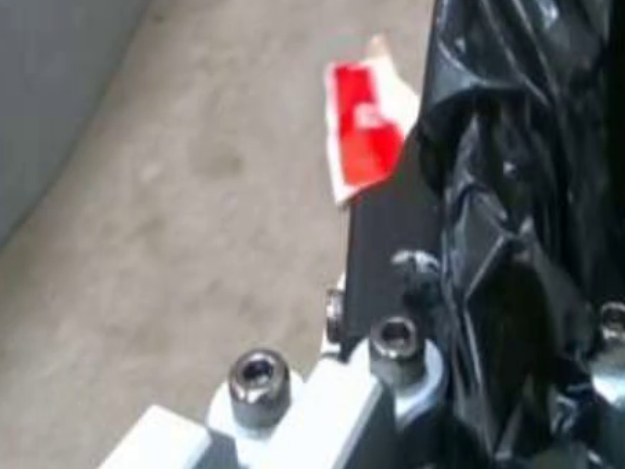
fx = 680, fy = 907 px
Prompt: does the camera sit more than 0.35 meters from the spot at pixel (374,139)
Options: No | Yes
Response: Yes

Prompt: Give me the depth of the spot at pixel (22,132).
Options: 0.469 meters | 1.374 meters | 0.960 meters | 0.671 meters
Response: 0.671 meters

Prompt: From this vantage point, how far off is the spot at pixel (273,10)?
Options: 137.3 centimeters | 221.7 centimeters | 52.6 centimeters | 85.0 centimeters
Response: 85.0 centimeters

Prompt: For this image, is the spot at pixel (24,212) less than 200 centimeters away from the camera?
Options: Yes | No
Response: Yes

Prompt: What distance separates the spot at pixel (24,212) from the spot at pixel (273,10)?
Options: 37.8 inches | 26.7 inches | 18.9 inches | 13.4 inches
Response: 13.4 inches

